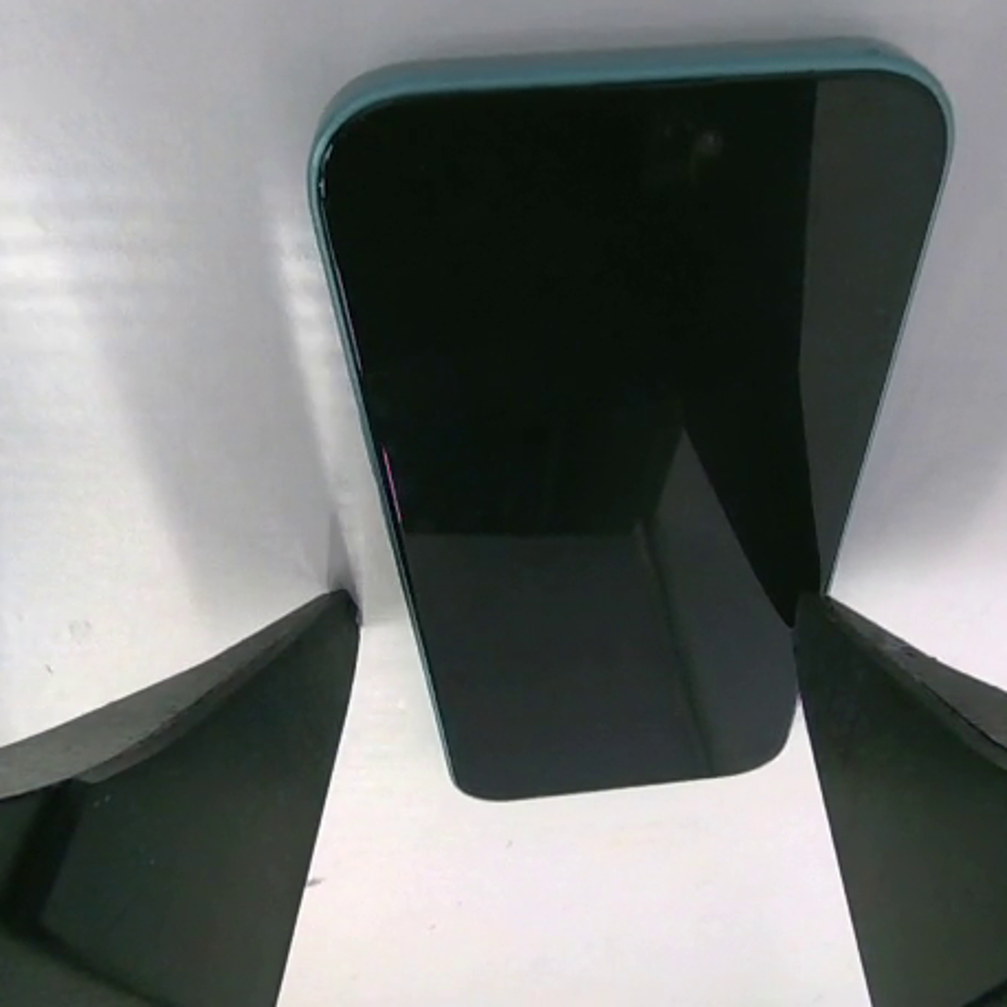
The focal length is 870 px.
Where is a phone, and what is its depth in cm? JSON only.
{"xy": [579, 249], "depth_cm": 10.0}
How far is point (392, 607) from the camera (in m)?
0.15
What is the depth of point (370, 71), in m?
0.09
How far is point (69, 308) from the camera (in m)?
0.11
